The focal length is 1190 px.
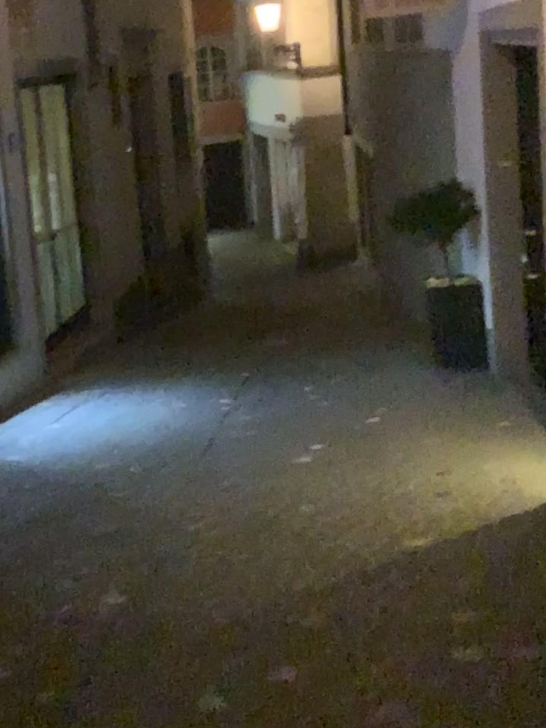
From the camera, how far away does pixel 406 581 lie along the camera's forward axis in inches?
184

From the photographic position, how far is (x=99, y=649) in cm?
416

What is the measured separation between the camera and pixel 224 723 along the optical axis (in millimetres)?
3593

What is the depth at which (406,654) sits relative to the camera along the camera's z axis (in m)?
4.00

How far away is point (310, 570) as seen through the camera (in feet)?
16.0

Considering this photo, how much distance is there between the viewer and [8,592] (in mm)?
4659

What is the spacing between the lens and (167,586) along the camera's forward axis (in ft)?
15.6

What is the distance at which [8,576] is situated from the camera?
4.84 meters
